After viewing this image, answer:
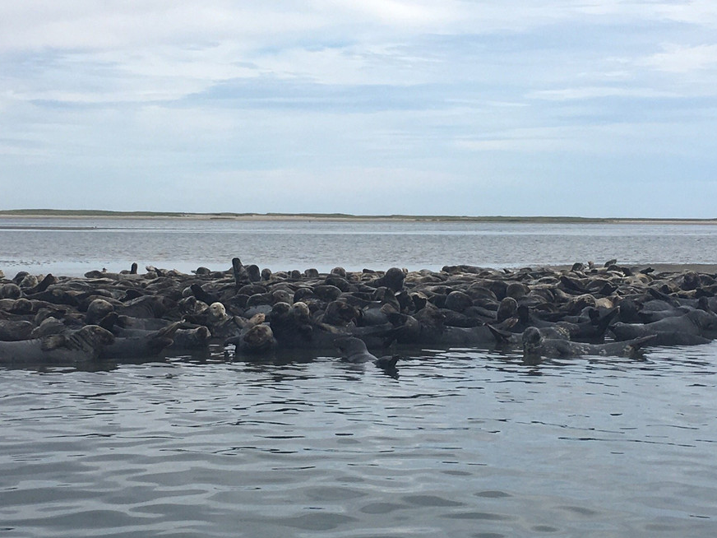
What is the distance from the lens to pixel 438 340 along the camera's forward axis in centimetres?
1549

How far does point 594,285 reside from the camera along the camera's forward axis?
841 inches

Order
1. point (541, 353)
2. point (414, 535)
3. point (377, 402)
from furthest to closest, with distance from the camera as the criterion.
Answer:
point (541, 353), point (377, 402), point (414, 535)

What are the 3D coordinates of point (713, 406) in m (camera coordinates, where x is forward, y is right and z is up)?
(9.81, 3.96, -1.54)

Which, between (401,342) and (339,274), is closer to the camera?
(401,342)

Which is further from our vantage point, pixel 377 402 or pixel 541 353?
pixel 541 353

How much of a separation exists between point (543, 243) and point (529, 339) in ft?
207

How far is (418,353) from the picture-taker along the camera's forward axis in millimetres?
14387

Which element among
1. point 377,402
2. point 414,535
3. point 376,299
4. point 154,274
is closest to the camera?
point 414,535

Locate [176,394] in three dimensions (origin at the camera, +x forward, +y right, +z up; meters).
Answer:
(10.63, -2.17, -1.50)

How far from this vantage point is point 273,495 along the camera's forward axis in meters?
6.63

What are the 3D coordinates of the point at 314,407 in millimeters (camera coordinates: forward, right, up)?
(9806, -485, -1530)

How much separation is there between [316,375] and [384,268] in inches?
1019

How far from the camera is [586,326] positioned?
15481 mm

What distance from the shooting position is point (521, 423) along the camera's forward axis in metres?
8.99

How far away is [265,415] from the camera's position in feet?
31.0

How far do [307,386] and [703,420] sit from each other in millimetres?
4700

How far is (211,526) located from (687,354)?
33.8ft

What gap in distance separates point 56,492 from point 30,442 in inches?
64.3

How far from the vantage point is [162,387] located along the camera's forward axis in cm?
1113

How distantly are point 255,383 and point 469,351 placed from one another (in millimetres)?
4511

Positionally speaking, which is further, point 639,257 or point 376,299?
point 639,257

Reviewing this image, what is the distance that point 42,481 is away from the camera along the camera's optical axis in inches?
277
